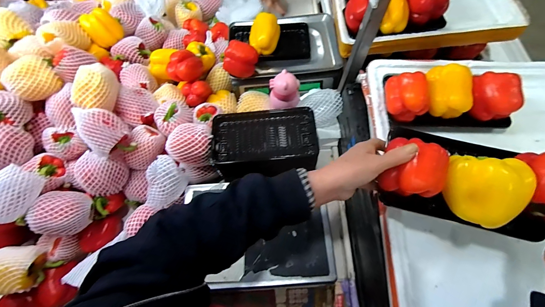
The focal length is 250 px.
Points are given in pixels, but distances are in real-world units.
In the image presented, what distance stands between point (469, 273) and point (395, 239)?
0.444 ft

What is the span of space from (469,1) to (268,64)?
22.98 inches

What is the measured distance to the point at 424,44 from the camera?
25.51 inches

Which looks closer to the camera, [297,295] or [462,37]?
[297,295]

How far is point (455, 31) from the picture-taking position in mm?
614

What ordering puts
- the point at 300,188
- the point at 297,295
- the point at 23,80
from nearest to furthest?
1. the point at 300,188
2. the point at 297,295
3. the point at 23,80

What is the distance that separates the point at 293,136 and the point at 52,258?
629mm

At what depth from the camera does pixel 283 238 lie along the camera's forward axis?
1.776ft

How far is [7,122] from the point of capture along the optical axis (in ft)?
1.944

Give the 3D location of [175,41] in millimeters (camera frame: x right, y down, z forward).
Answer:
(-336, -389, 864)

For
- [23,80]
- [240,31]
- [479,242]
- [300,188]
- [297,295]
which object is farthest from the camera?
[240,31]

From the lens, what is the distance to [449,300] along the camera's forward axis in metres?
0.405

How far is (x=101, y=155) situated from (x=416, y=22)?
2.775 ft

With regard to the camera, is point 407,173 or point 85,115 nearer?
point 407,173

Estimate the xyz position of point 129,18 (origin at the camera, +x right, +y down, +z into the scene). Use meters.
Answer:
(-0.461, -0.437, 0.802)

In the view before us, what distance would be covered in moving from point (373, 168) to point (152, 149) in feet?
1.724

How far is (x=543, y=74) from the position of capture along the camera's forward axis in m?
0.550

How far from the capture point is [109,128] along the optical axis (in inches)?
21.92

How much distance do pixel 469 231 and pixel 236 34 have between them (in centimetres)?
78.1

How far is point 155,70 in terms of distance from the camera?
76.1 centimetres

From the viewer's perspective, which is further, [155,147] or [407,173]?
[155,147]

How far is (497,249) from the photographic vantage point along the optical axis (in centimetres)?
43.2

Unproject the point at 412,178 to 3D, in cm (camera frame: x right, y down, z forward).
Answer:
(19.1, 3.4, 33.8)
